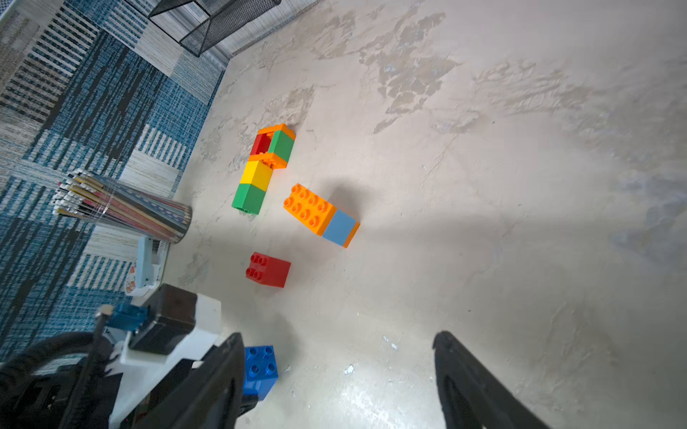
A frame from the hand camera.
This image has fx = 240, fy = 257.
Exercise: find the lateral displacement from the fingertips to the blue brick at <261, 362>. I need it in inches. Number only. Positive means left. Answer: 3.1
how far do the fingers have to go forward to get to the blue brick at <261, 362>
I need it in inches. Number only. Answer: 3.5
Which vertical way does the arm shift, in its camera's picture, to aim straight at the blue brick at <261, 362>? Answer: down
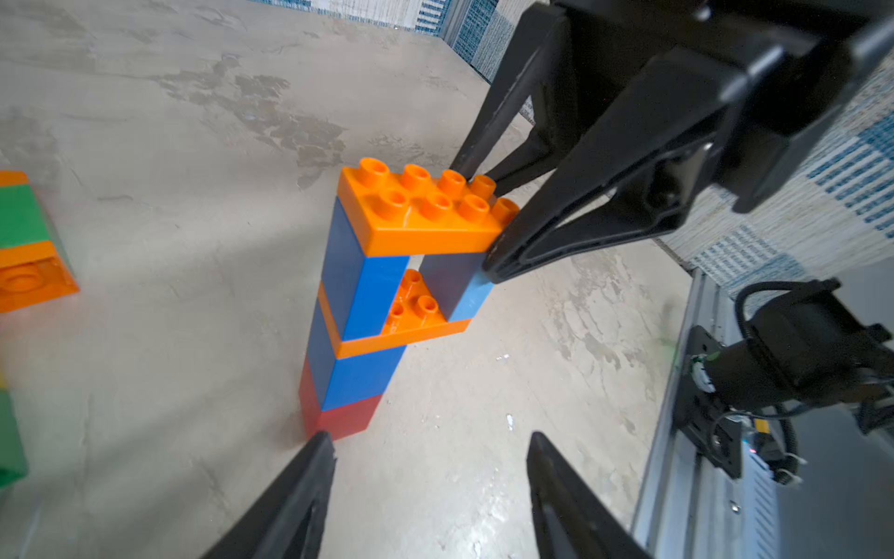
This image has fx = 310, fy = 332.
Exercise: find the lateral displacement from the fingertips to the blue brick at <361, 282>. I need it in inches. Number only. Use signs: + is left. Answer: 0.8
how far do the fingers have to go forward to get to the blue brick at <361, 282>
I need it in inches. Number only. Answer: 0.8
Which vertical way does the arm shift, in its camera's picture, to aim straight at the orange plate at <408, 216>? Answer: up
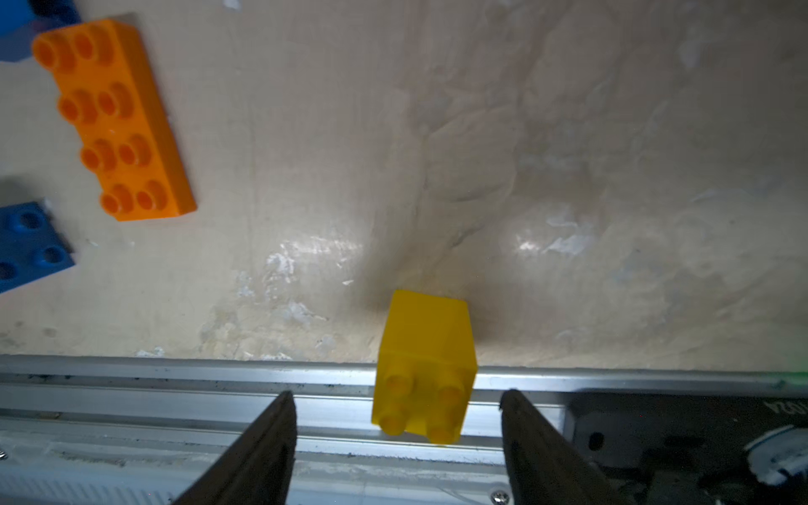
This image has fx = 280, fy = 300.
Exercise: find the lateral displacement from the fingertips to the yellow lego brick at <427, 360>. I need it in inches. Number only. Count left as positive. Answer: -0.3
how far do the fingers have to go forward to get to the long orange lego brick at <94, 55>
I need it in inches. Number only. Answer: 2.0
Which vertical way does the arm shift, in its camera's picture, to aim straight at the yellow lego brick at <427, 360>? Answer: up
